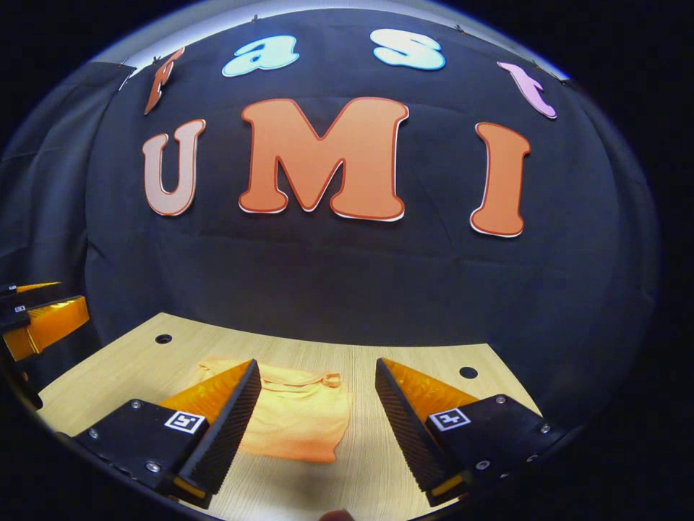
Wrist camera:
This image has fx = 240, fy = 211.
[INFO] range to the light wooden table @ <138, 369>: 0.309 meters
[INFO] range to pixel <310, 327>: 0.577 meters
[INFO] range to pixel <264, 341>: 0.557 meters
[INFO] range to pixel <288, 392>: 0.372 meters
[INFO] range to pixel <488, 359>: 0.500 meters
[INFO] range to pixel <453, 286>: 0.511 meters
